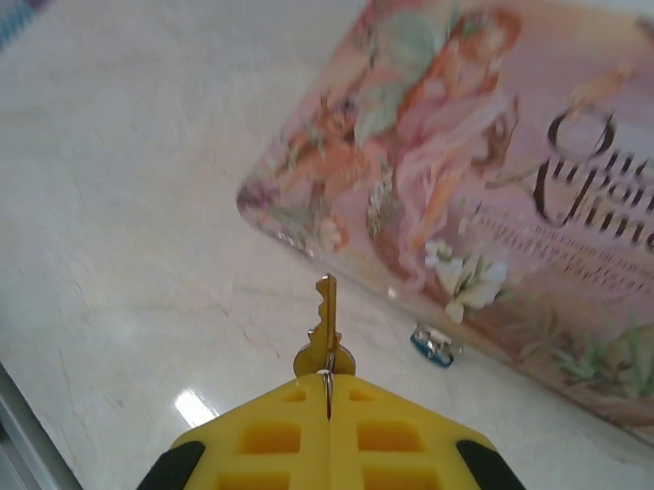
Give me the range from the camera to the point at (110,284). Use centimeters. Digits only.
31.6
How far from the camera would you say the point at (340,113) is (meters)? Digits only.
0.211
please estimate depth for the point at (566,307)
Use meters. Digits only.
0.159
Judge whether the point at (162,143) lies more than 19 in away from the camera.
No
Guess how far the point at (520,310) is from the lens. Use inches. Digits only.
6.4
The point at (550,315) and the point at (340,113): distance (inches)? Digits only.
5.4
